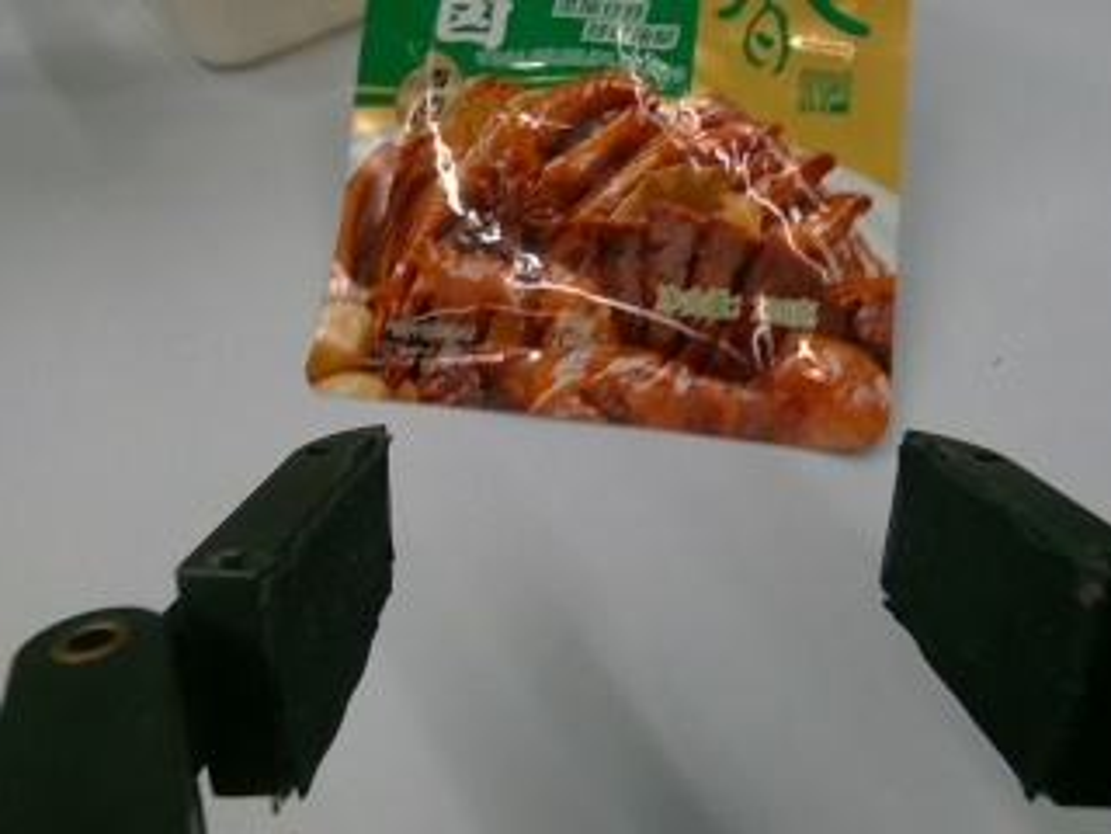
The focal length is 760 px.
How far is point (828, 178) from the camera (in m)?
0.215
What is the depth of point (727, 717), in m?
0.160
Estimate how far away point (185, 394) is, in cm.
22.3
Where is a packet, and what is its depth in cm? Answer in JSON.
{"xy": [619, 234], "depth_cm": 21.8}
